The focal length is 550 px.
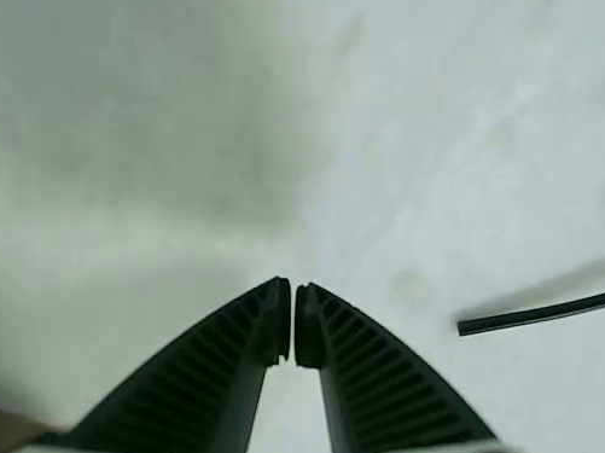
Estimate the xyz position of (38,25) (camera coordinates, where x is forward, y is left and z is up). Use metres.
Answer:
(0.118, 0.056, 0.043)

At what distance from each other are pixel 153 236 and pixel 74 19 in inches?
2.05

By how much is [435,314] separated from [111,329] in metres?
0.088

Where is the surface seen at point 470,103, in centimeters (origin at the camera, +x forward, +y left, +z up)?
(13.1, -4.0, 3.0)

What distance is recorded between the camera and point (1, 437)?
158 mm

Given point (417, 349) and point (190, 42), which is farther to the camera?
point (417, 349)

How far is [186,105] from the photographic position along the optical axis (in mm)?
126

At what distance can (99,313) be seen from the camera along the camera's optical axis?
145mm

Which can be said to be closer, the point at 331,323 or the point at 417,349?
the point at 331,323

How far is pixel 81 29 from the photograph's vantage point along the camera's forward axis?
4.66 inches

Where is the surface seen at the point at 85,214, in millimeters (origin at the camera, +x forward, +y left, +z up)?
(134, 53, 3)

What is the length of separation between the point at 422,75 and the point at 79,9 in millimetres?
77

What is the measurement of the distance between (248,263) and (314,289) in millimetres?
25

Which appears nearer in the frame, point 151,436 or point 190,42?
point 151,436

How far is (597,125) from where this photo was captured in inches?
5.36

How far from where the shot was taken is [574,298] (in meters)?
0.155

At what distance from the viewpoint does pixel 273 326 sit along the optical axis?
0.389 ft

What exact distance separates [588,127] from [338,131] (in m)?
0.062

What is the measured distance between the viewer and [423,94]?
130mm

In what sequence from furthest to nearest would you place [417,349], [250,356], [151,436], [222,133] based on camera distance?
1. [417,349]
2. [222,133]
3. [250,356]
4. [151,436]

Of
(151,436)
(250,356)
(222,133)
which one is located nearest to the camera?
(151,436)

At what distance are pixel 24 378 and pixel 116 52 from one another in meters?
0.092

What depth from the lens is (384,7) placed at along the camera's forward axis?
12.2cm
